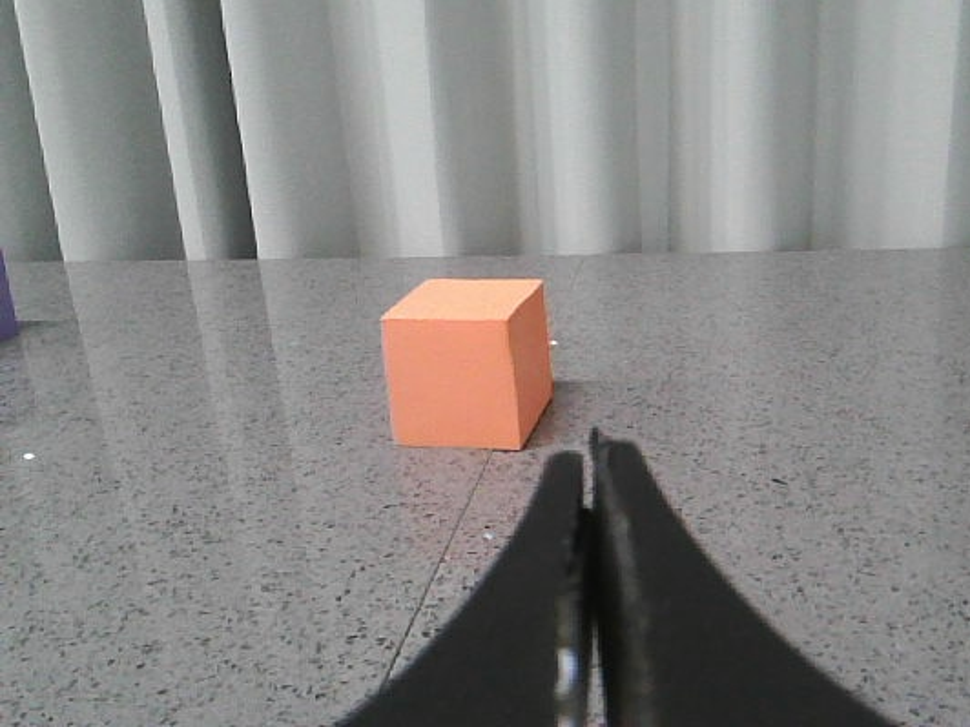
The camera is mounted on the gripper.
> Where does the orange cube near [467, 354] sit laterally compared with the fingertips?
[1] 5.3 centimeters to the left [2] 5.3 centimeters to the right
[1]
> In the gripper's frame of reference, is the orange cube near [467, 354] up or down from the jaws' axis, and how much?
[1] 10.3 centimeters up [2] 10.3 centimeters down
[2]
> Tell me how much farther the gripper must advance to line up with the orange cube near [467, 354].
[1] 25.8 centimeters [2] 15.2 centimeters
[1]
